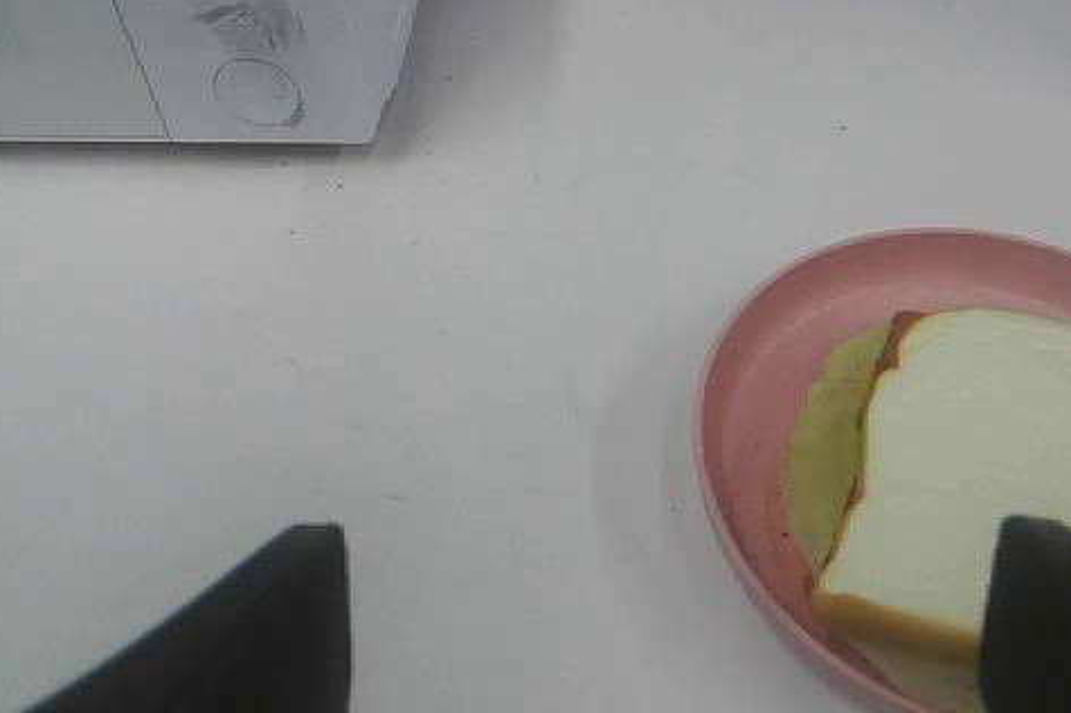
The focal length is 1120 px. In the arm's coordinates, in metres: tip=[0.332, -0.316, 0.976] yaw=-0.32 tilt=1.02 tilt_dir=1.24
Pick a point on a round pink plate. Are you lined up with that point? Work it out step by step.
Round pink plate: at (725, 378)
Where the gripper would land if lowered straight down: below the image
Gap right in the image ≈ 0.032 m
Gap up in the image ≈ 0.187 m
Image right, in the arm's axes = (cos(yaw), sin(yaw)) = (cos(-0.32), sin(-0.32)) = (0.949, -0.315)
Image up, in the arm's axes = (-sin(yaw), cos(yaw)) = (0.315, 0.949)
Move = gap right × image right + gap up × image up = 0.032 × (0.949, -0.315) + 0.187 × (0.315, 0.949) = (0.089, 0.167) m
New position = tip + move = (0.332, -0.316) + (0.089, 0.167) = (0.421, -0.149) m
Distance to move = √(0.089² + 0.167²) = 0.189 m
Lined up (within 0.02 m)? 0.189 ≥ 0.02, so no
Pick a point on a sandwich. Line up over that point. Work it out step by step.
Sandwich: at (1006, 453)
Where the gripper would land if lowered straight down: below the image
Gap right in the image ≈ 0.120 m
Gap up in the image ≈ 0.138 m
Image right, in the arm's axes = (cos(yaw), sin(yaw)) = (cos(-0.32), sin(-0.32)) = (0.949, -0.315)
Image up, in the arm's axes = (-sin(yaw), cos(yaw)) = (0.315, 0.949)
Move = gap right × image right + gap up × image up = 0.120 × (0.949, -0.315) + 0.138 × (0.315, 0.949) = (0.157, 0.093) m
New position = tip + move = (0.332, -0.316) + (0.157, 0.093) = (0.489, -0.223) m
Distance to move = √(0.157² + 0.093²) = 0.182 m
Lined up to begin with (within 0.02 m)? 0.182 ≥ 0.02, so no
